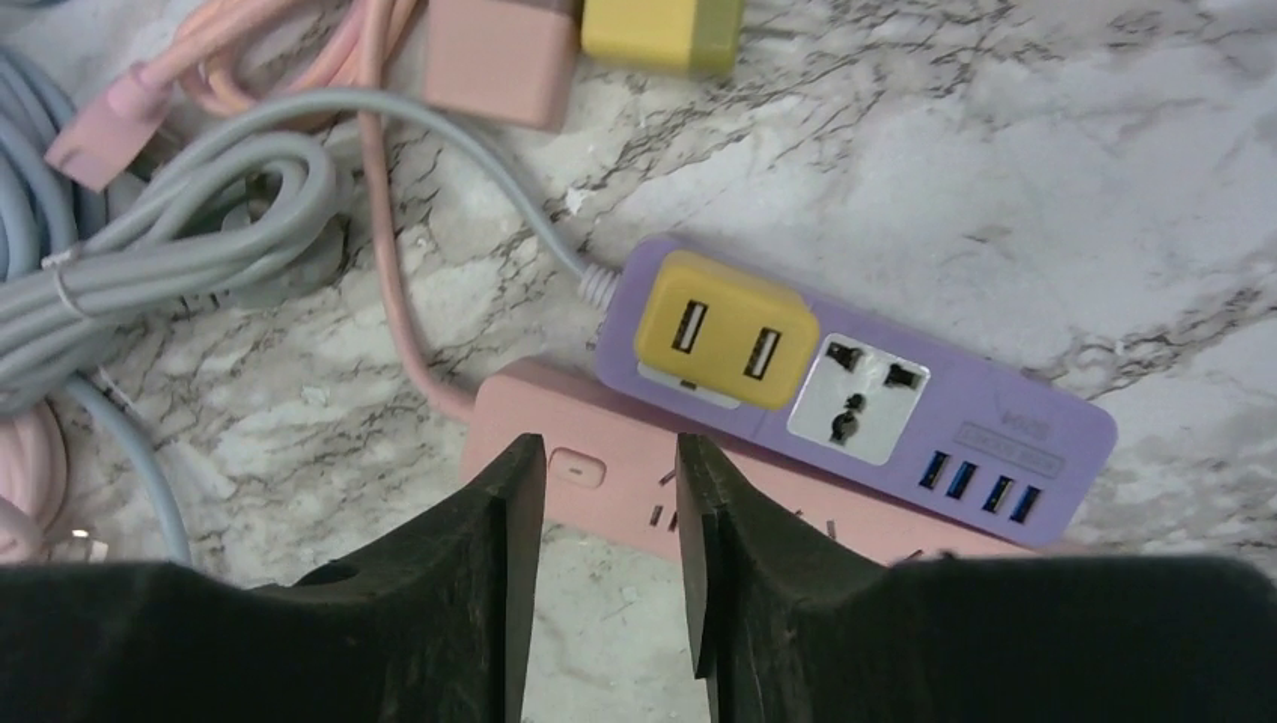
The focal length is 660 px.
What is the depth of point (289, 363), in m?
0.24
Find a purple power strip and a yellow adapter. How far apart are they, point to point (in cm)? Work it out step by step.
Purple power strip: pixel (987, 448), depth ~ 20.0 cm
Yellow adapter: pixel (729, 327), depth ~ 18.6 cm
Offset across the image ~ 8.9 cm
Depth offset = 20.0 - 18.6 = 1.4 cm
Straight-line distance = sqrt(offset across the image**2 + depth offset**2) = sqrt(8.9**2 + 1.4**2) = 9.0 cm
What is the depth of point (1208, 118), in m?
0.20
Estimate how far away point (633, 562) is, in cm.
25.1
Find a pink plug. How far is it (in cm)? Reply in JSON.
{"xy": [109, 134], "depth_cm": 19.3}
